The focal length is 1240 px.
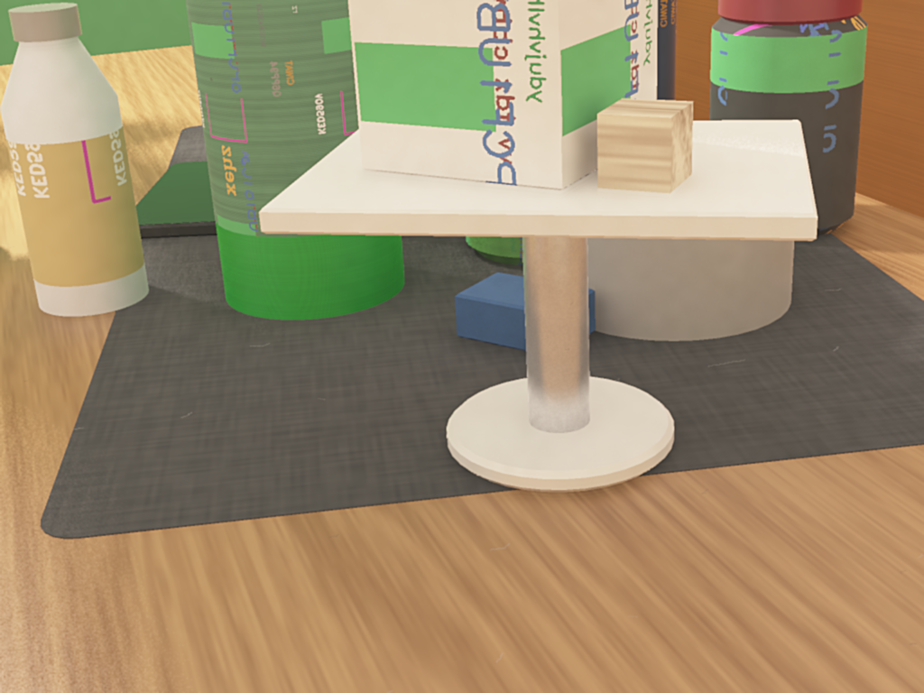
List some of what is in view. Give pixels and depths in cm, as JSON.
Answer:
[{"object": "bottle", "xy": [70, 169], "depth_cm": 56.5}, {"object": "jar", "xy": [799, 83], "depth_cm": 60.5}]

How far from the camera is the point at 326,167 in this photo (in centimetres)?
41.5

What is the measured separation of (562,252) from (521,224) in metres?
0.054

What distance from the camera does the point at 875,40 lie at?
3.803 ft

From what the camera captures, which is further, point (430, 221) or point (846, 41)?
point (846, 41)

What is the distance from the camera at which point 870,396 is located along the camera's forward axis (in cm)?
46.6

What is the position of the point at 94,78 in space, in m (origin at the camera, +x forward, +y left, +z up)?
(0.567, 0.168, 0.123)

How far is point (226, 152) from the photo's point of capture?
1.810ft

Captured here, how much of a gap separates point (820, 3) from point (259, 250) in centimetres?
29.2

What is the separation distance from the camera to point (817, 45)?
1.962ft

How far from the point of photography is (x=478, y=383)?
49.5 cm

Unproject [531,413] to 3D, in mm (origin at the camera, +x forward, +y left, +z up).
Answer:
(438, -24, -24)

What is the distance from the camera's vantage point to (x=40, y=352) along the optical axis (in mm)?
553

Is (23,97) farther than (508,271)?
No

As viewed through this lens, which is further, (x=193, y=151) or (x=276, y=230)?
(x=193, y=151)

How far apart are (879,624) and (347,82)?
32.2cm

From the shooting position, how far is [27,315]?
59.8 cm

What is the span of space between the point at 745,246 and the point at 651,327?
5.1 cm
